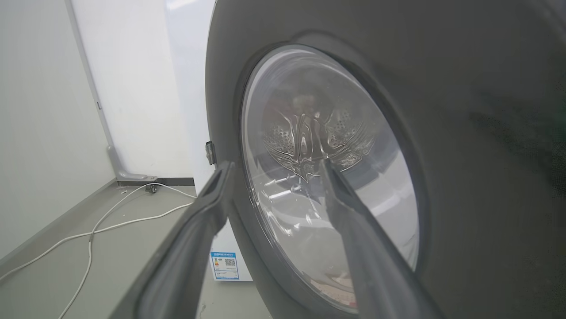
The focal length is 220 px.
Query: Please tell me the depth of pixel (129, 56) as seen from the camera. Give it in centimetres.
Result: 93.1 centimetres
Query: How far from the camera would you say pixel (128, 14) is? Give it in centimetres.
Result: 86.4 centimetres
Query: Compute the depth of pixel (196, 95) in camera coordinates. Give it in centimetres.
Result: 42.7 centimetres
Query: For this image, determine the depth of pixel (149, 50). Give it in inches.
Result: 36.2 inches
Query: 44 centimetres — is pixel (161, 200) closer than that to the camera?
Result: no
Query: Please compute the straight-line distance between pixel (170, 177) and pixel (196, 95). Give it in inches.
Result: 35.2 inches
